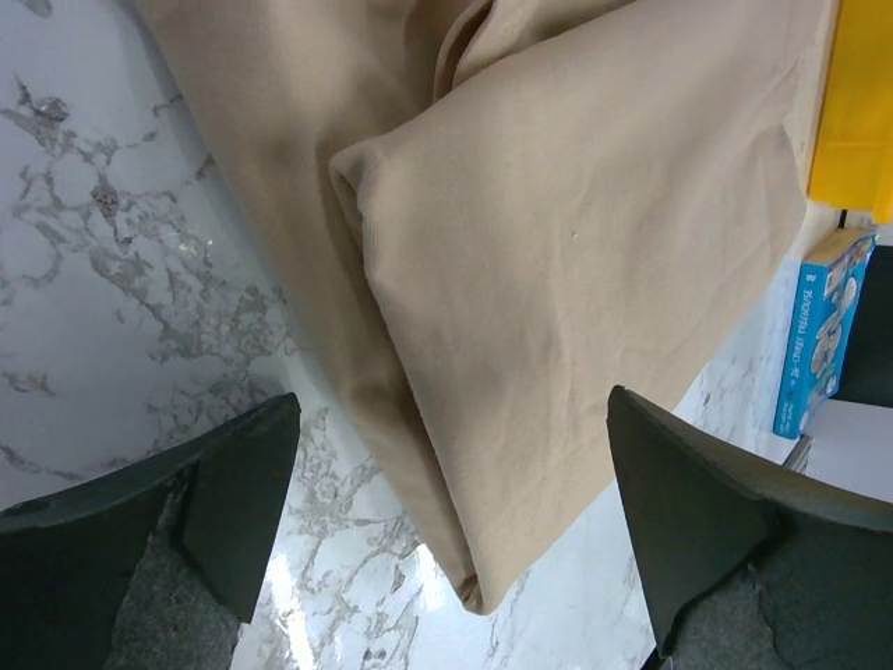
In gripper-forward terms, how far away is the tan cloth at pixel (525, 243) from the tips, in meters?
0.033
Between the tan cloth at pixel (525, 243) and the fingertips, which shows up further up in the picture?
the tan cloth at pixel (525, 243)
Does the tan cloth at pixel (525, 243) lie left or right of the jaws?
right
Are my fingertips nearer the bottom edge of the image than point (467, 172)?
yes
